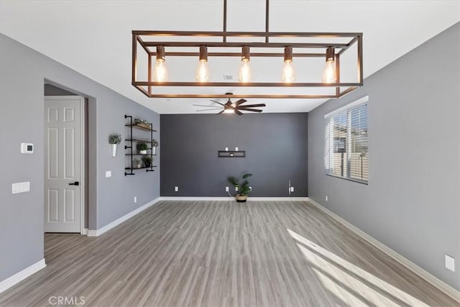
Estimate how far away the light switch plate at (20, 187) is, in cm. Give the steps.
Edges: (11, 189), (30, 186)
True size ≈ 21.4 cm
Apparent size = √((30 − 11)² + (189 − 186)²) = 19 px
Focal length ≈ 230 px
Depth = focal length × true size / apparent size = 230 × 21.4 / 19 = 259.1 cm
